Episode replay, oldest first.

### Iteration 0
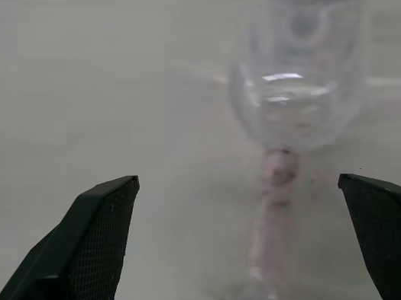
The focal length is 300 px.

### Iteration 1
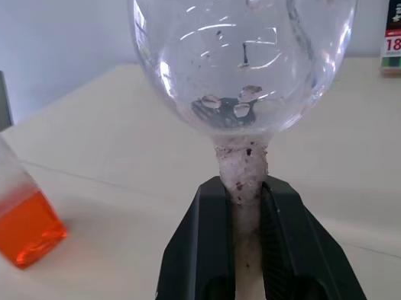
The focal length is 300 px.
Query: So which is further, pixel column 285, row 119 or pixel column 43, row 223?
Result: It's pixel column 43, row 223.
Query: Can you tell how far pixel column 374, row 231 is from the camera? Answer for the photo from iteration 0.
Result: 80mm.
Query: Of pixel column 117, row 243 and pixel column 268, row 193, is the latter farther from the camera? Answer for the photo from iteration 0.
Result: Yes
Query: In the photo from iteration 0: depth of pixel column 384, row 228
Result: Roughly 76mm.
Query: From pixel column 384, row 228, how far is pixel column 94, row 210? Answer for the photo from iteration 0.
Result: Approximately 73mm.
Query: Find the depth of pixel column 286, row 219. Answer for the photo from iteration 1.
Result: About 68mm.
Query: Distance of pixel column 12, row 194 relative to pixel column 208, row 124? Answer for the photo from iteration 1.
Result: I get 254mm.
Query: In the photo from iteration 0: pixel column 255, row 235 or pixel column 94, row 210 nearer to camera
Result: Pixel column 94, row 210, I think.
